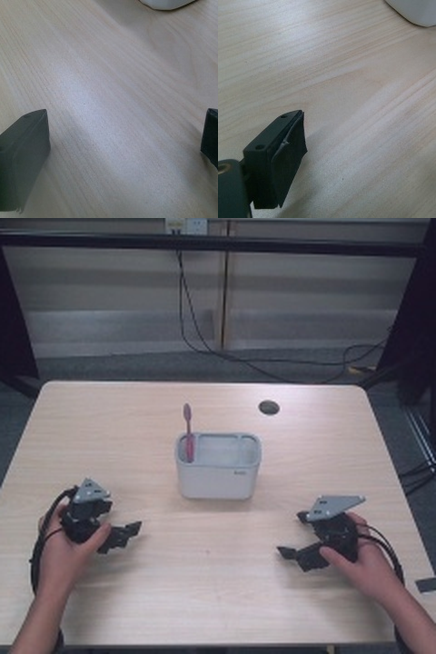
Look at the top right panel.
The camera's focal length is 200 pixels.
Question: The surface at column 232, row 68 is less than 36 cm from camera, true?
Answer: yes

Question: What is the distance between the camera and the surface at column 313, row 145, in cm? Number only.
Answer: 11.9

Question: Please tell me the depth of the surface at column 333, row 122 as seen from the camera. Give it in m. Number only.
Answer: 0.125

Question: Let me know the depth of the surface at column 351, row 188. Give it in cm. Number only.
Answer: 10.6

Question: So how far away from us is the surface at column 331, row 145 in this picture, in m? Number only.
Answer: 0.118

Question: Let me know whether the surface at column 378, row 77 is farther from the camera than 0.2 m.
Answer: no

